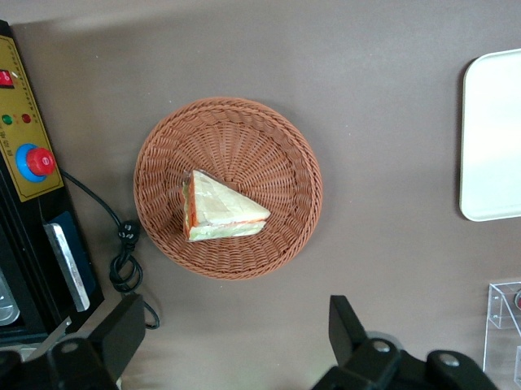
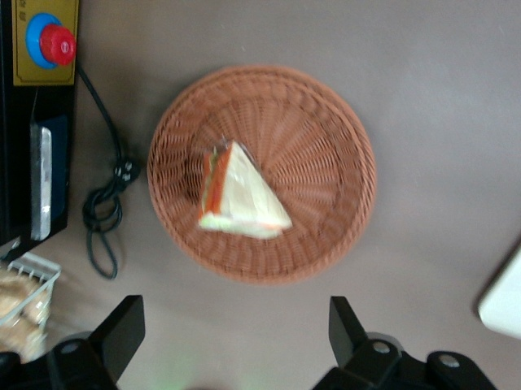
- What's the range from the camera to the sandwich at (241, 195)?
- Around 373 mm.
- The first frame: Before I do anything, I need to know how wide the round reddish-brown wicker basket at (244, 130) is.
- Around 291 mm.
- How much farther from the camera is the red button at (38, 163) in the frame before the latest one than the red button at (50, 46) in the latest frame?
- 115 mm.
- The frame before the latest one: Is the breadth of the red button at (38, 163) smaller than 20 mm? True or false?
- False.
